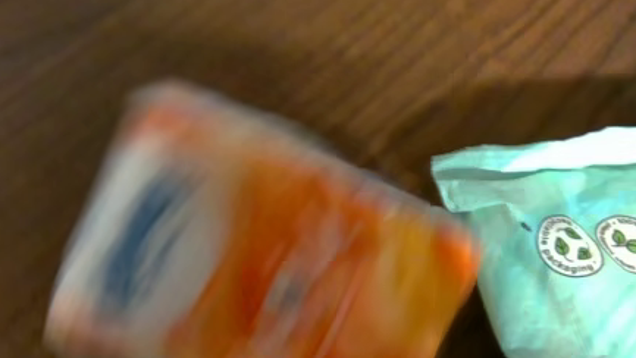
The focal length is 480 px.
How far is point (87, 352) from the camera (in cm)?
8.7
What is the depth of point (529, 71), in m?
0.139
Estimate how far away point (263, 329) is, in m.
0.089
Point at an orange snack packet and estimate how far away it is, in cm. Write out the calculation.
Position in the image: (266, 282)
Endpoints: (88, 206), (439, 341)
Apparent size = sqrt((439 - 88)^2 + (341 - 206)^2) = 376 px
Actual size: about 7.3 cm
Depth = focal length * actual size / apparent size = 480 * 7.3 / 376 = 9.3 cm
